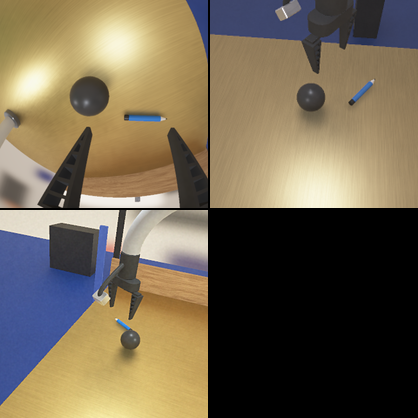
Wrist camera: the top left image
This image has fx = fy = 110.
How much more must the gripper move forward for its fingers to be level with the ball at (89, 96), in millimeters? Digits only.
44
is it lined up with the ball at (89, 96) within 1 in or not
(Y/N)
N
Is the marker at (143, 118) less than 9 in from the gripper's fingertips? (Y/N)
Y
